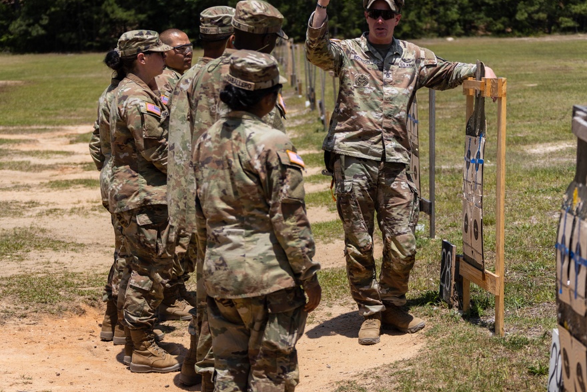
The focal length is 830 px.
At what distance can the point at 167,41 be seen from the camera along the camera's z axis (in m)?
6.45

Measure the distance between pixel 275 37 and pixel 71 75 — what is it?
114ft

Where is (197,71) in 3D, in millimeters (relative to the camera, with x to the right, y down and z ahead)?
(-578, -754, 5029)

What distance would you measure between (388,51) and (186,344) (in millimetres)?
2821

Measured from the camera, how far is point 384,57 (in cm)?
586

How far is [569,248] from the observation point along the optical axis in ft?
11.1

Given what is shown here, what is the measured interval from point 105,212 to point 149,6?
161 ft

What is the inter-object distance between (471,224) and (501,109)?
0.97 metres

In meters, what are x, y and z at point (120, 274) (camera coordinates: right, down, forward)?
(-1.34, 0.61, 6.45)

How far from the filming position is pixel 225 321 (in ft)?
13.7

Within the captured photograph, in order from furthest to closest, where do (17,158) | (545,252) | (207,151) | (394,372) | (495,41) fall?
1. (495,41)
2. (17,158)
3. (545,252)
4. (394,372)
5. (207,151)

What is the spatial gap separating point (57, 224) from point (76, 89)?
20.9 meters

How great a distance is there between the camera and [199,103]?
4830 mm

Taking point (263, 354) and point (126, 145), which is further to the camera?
point (126, 145)

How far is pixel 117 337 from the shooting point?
6615 millimetres

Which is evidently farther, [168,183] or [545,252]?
[545,252]

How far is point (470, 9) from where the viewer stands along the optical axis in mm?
56667

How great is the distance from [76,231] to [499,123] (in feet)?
22.3

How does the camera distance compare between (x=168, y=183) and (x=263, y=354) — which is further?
(x=168, y=183)

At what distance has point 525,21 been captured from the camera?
55.3m

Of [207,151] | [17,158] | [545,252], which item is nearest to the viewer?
[207,151]

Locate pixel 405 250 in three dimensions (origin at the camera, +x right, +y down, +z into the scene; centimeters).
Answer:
(78, 38, 578)

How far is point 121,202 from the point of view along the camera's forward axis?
227 inches
